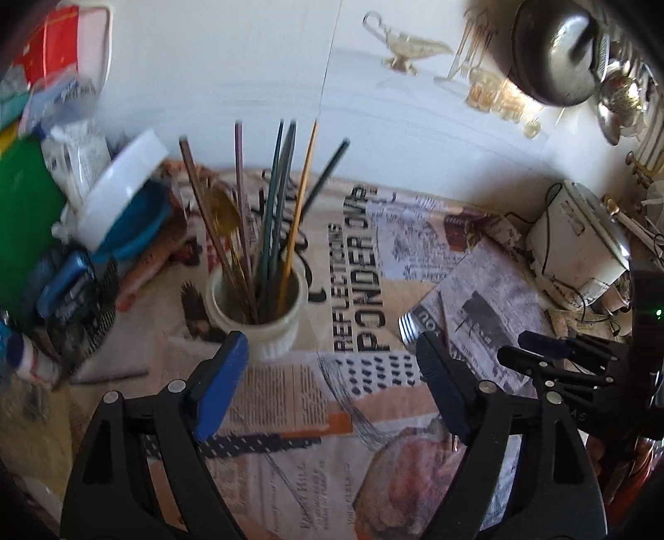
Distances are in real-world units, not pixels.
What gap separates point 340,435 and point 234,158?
1.364 ft

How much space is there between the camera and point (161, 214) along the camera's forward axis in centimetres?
29.5

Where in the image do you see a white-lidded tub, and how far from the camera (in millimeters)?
(125, 191), 202 millimeters

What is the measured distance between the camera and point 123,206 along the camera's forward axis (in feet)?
0.678

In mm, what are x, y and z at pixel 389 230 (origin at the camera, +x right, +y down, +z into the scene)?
(99, -64, 432)

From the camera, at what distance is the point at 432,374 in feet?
0.310

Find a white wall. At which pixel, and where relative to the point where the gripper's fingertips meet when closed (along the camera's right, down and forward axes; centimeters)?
(249, 62), offset (-11.1, -30.8, 11.6)

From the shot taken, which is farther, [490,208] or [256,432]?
[490,208]

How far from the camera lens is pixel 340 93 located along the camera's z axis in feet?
0.978

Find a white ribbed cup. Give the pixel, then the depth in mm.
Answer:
(257, 308), 249 mm

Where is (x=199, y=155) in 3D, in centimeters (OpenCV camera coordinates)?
(-21.9, -18.4, 35.0)

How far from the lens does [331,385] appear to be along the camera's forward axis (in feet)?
0.868

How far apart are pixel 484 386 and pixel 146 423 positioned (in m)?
0.115

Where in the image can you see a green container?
[25, 216]

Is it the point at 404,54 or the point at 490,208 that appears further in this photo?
the point at 490,208

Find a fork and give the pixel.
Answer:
[409, 328]

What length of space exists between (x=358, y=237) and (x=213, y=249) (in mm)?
226

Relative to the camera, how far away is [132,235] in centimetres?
26.7

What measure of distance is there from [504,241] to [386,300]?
32.5cm

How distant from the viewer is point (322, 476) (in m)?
0.199

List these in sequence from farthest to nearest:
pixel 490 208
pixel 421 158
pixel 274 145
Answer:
1. pixel 490 208
2. pixel 421 158
3. pixel 274 145

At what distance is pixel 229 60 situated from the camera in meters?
0.237
